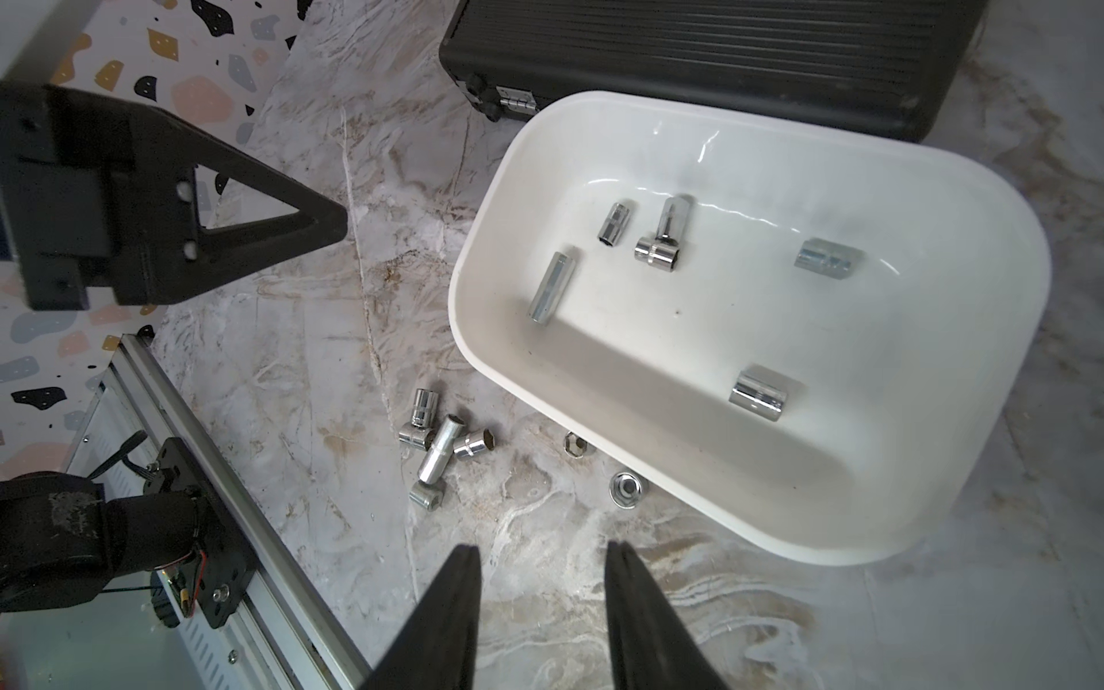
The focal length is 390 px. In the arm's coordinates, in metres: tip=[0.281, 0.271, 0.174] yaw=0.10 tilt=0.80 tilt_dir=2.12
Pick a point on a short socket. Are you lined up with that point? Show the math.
Short socket: pixel (477, 441)
Where the gripper would land if it went straight down: (652, 494)
Error right in the image ≈ -0.115 m
Error up in the image ≈ 0.028 m
Image right, in the arm's axes = (cos(yaw), sin(yaw)) = (cos(0.10), sin(0.10)) = (0.995, 0.100)
Image up, in the arm's axes = (-sin(yaw), cos(yaw)) = (-0.100, 0.995)
Move = error right * image right + error up * image up = -0.115 * (0.995, 0.100) + 0.028 * (-0.100, 0.995) = (-0.117, 0.016) m
Goal = tip + move = (0.281, 0.271) + (-0.117, 0.016) = (0.164, 0.287) m
Length of the move = sqrt((-0.117)^2 + 0.016^2) = 0.118 m
Lined up (within 0.02 m)? 0.118 >= 0.02, so no
